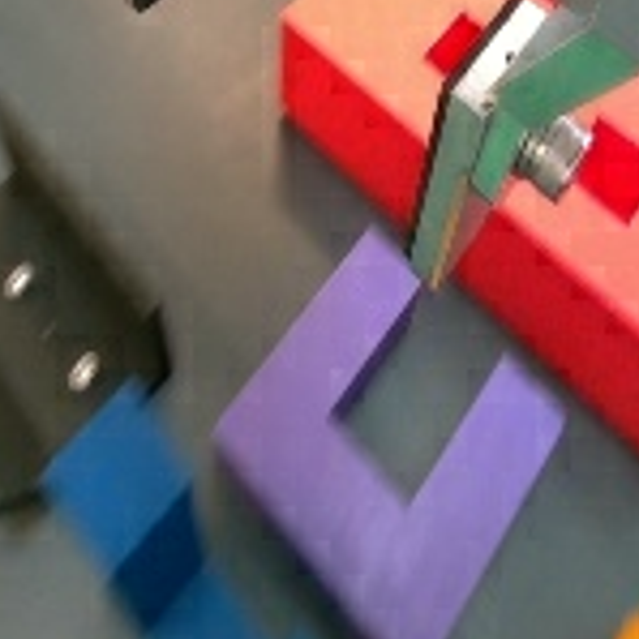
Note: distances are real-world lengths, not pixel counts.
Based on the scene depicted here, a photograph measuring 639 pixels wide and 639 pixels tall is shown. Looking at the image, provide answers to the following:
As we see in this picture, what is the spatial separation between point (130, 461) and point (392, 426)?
0.144m

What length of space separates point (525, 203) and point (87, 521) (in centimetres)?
19.7

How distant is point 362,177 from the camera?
0.341 m

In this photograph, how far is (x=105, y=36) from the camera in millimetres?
375

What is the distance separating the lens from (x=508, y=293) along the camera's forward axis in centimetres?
30.8

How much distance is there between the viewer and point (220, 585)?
238 millimetres

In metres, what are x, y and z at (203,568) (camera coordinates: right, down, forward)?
(-0.041, 0.065, 0.239)

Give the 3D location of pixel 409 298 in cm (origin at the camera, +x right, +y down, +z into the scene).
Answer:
(3.8, -0.7, 29.3)

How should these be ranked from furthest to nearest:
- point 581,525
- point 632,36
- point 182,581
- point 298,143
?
point 298,143, point 581,525, point 182,581, point 632,36

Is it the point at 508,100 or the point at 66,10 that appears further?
the point at 66,10

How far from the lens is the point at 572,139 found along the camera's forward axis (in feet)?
0.433

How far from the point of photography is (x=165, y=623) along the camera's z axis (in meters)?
0.231

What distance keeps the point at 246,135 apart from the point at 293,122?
0.026 metres

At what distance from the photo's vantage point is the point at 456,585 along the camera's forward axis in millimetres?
251

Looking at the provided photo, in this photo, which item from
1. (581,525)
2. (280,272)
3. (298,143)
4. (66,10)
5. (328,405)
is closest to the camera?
(328,405)

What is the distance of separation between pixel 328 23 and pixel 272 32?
78mm

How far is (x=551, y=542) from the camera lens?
29.0 cm

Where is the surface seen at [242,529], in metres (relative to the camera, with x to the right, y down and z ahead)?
(-0.032, 0.064, 0.281)

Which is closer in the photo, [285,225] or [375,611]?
[375,611]

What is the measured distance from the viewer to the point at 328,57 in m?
0.310

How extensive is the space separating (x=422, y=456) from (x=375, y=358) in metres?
0.038

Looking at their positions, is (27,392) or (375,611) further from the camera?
(27,392)

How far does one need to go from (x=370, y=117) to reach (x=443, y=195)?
0.621ft
